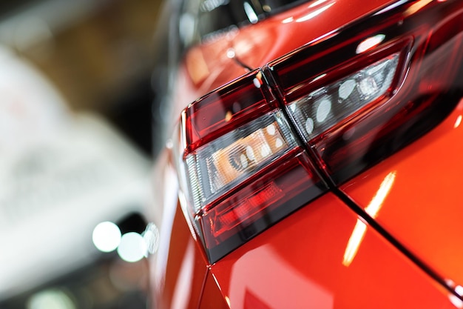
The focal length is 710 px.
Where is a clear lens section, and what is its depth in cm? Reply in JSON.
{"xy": [236, 156], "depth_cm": 81.0}
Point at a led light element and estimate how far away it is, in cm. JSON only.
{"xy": [344, 97], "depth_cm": 77.0}
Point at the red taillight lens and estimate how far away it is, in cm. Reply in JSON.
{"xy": [241, 165], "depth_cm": 80.8}
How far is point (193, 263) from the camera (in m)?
0.863
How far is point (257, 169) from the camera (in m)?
0.799
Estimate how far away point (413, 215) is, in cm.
72.5
